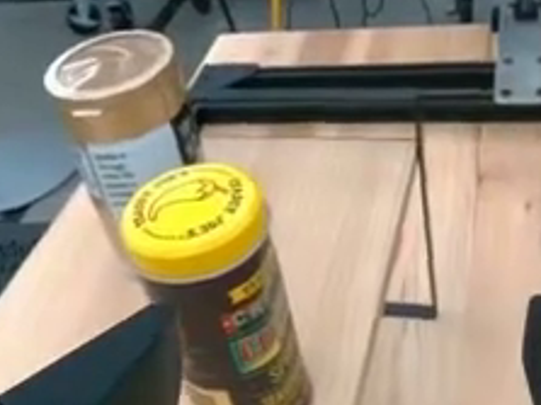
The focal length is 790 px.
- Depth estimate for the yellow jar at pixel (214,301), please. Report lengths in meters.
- The yellow jar at pixel (214,301) sits about 0.259 meters away.
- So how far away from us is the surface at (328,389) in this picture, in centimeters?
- Around 32.7 centimeters.
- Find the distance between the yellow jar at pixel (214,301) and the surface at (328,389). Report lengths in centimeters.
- Best guess: 9.1 centimeters.
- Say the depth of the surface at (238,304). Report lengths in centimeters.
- About 26.4 centimeters from the camera.
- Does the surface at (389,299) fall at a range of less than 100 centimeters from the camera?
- Yes.
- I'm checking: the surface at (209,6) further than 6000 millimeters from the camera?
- No.
